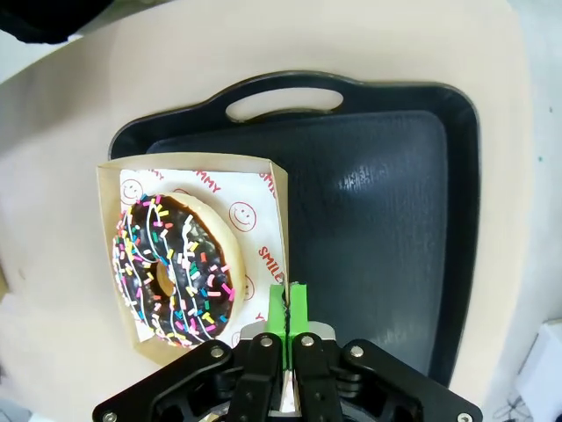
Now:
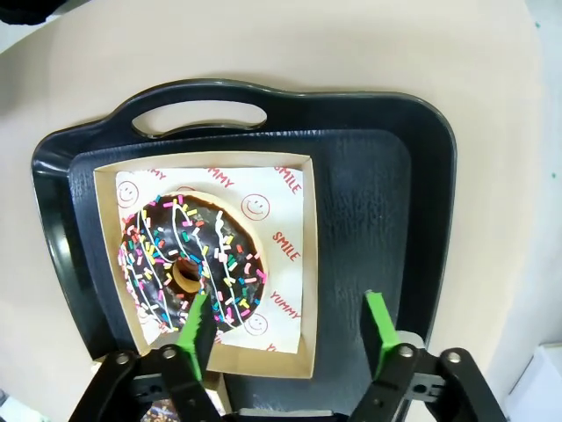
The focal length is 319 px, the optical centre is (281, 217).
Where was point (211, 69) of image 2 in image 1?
[287, 66]
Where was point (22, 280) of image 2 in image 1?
[70, 283]
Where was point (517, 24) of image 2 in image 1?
[511, 26]
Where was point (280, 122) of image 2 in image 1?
[351, 106]
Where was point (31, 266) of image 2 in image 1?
[84, 266]
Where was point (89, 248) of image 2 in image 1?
hidden
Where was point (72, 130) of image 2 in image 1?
[158, 117]
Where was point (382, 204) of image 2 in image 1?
[428, 167]
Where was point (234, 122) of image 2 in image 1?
[312, 107]
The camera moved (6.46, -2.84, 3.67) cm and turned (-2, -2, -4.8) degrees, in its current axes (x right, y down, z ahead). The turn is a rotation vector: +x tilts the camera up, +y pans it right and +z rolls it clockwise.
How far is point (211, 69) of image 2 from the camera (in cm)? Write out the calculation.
In image 1: (287, 66)
Lens distortion: too large to triangulate
Depth ≈ 17.7 cm
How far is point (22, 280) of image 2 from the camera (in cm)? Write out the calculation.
In image 1: (70, 283)
Lens distortion: too large to triangulate
Depth ≈ 27.4 cm
